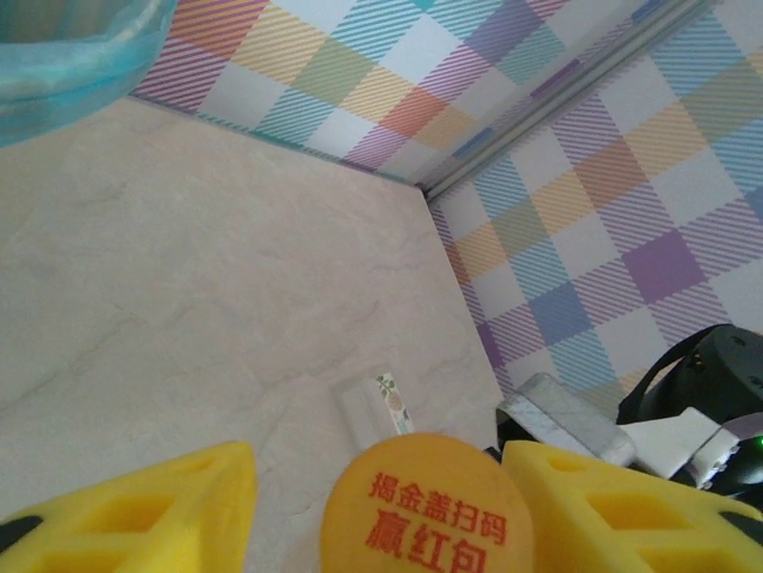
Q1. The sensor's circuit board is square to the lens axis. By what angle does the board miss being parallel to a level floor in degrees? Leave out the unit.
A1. 55

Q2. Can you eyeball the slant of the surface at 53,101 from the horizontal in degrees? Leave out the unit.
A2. 68

